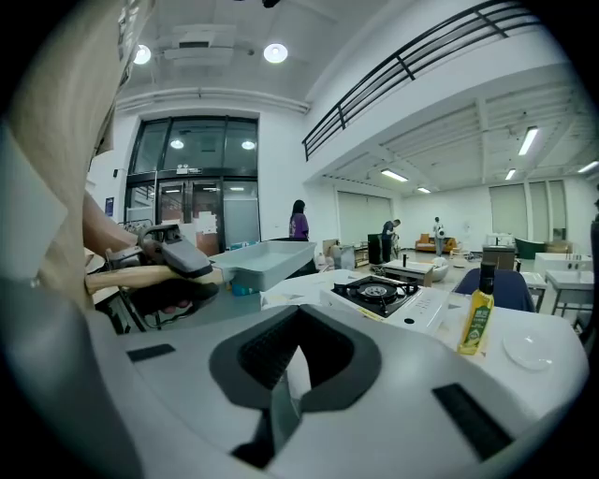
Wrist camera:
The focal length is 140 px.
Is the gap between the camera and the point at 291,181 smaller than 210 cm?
Nope
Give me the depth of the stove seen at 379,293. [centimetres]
35.5 cm
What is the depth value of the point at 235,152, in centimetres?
318.6 cm
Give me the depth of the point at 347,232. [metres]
4.609 m
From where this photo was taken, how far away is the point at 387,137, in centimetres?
167.6 cm
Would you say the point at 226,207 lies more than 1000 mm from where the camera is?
Yep
